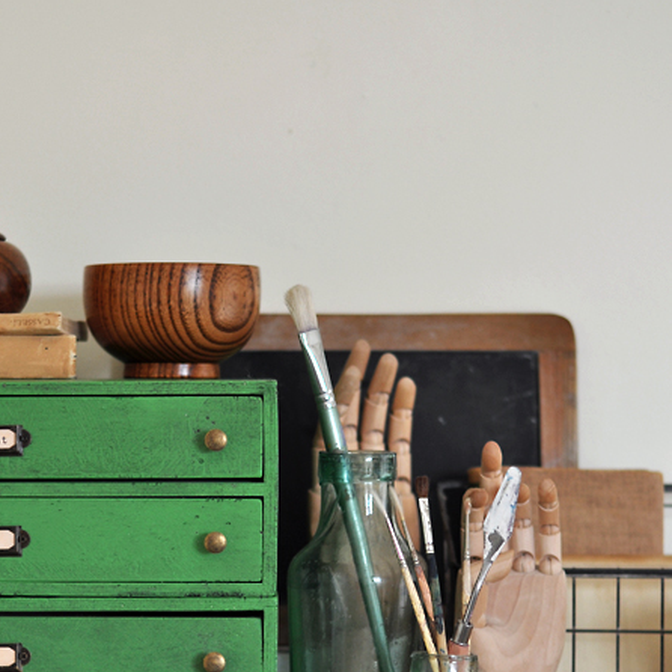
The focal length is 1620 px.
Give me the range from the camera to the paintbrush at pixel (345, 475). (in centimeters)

119.0 centimeters

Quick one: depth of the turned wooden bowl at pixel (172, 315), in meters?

1.170 meters

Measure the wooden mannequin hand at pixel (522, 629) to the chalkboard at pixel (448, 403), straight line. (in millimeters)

247 millimeters

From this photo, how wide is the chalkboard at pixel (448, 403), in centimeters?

29.3 centimeters

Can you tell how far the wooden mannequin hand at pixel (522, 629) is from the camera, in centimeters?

120.7 centimeters

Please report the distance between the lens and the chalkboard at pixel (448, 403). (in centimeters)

136.5 centimeters

